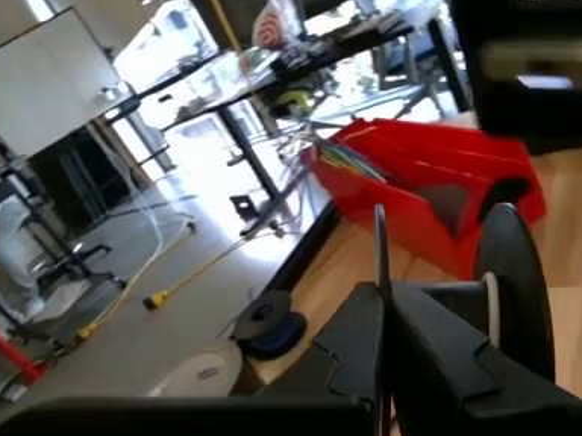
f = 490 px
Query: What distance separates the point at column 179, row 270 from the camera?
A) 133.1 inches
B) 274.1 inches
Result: A
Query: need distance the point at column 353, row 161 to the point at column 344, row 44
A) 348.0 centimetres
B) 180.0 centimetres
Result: B
